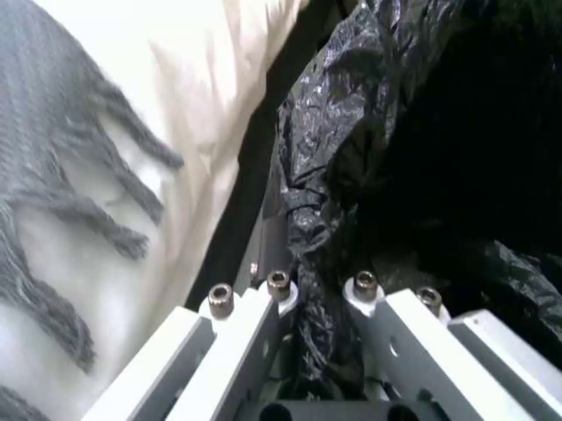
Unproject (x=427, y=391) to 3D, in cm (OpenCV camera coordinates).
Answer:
(3.6, 3.3, 7.1)

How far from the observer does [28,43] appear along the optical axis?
21.0cm

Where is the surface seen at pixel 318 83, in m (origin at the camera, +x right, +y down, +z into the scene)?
(0.015, -0.041, 0.119)

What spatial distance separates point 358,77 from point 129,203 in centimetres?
20.3

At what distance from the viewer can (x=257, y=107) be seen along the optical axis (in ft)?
1.640

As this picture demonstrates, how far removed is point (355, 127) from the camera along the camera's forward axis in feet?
0.359

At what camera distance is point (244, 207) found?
0.436 meters

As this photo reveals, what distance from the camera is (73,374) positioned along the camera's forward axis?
184 mm

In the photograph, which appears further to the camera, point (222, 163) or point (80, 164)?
point (222, 163)

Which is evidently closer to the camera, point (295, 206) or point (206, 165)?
point (295, 206)

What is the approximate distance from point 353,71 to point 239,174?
0.330 meters

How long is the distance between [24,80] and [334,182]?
9.07 inches

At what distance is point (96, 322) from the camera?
201mm

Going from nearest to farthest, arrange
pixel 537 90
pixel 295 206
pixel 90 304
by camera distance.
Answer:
pixel 295 206 < pixel 537 90 < pixel 90 304

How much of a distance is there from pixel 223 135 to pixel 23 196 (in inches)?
8.69

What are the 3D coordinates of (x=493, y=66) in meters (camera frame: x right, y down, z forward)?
(0.112, -0.059, 0.150)

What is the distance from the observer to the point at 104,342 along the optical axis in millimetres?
203

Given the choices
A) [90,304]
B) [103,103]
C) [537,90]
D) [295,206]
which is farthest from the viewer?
[103,103]

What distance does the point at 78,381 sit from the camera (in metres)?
0.185

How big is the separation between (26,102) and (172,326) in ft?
0.672

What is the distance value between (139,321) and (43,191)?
3.82 inches

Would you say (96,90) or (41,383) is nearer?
(41,383)

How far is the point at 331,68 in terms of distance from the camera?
0.116 meters
